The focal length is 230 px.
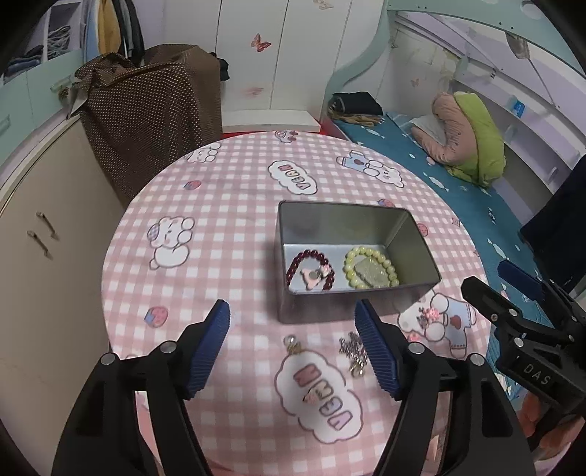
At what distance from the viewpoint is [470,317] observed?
8.92 inches

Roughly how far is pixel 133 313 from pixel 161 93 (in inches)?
29.05

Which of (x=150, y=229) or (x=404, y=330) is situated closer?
(x=404, y=330)

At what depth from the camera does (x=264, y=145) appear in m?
0.405

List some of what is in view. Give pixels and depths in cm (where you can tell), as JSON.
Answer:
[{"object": "small pearl earring", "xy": [291, 342], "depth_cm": 19.2}, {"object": "brown dotted bag", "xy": [154, 110], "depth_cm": 57.4}, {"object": "silver chain", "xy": [353, 351]}, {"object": "pink charm", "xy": [312, 282], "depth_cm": 23.0}, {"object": "grey metal tin", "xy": [417, 234], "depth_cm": 21.4}, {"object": "cabinet", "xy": [44, 219]}]

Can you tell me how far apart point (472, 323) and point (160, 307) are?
0.378 m

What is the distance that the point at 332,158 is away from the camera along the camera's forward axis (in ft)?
1.336

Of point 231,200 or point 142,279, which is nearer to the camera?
point 142,279

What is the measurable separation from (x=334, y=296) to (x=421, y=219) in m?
0.262

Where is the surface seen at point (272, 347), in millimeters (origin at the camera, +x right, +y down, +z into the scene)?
(-20, 92, 190)

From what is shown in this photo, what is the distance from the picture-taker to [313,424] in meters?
0.148

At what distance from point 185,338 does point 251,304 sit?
0.136 meters

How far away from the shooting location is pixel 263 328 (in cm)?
20.0

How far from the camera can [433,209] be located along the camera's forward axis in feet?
1.172

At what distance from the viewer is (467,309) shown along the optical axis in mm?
235

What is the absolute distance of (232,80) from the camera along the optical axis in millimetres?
1155

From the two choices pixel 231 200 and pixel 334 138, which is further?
pixel 334 138

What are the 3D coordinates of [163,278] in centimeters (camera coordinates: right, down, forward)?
(-14.1, 3.5, 21.4)
